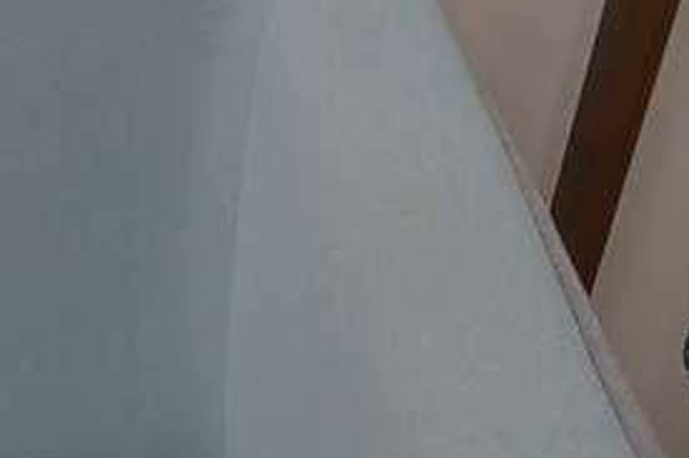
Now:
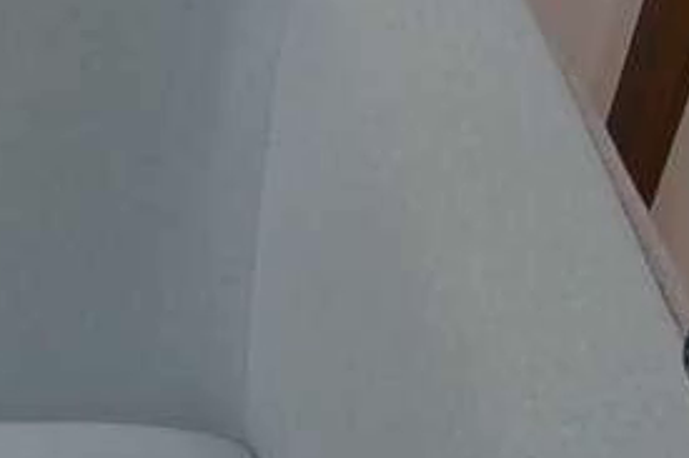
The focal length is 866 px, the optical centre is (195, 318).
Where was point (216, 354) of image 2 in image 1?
[196, 398]
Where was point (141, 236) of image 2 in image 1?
[122, 291]
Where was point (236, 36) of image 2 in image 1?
[208, 105]
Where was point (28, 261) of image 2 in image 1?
[15, 316]
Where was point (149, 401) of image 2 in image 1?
[133, 443]
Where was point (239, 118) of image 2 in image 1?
[212, 181]
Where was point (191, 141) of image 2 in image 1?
[167, 202]
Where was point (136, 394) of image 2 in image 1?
[120, 437]
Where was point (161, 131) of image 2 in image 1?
[139, 193]
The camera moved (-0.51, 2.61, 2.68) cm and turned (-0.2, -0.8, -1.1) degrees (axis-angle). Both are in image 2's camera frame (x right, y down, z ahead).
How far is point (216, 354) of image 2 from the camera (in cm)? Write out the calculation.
Same point in image 1: (196, 398)
Lens distortion: small
Without the rotation = (196, 398) rotated by (0.2, 0.8, 1.1) degrees = (207, 395)
Parallax in y = 395 − 354 = 41 px
Pixels from centre = 395 − 318 = 77 px
Depth = (focal length × move down − pixels from centre × move ahead) ÷ parallax = (866 × 2.61 − 77 × 2.68) ÷ 41 = (2260.26 − 206.36) ÷ 41 = 2053.9 ÷ 41 = 50.1 cm
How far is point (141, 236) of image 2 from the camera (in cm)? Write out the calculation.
Same point in image 1: (122, 291)
Lens distortion: small
Without the rotation = (122, 291) rotated by (0.2, 0.8, 1.1) degrees = (135, 287)
Parallax in y = 287 − 236 = 51 px
Pixels from centre = 287 − 318 = -31 px
Depth = (focal length × move down − pixels from centre × move ahead) ÷ parallax = (866 × 2.61 − (-31) × 2.68) ÷ 51 = (2260.26 − (-83.08)) ÷ 51 = 2343.34 ÷ 51 = 45.9 cm
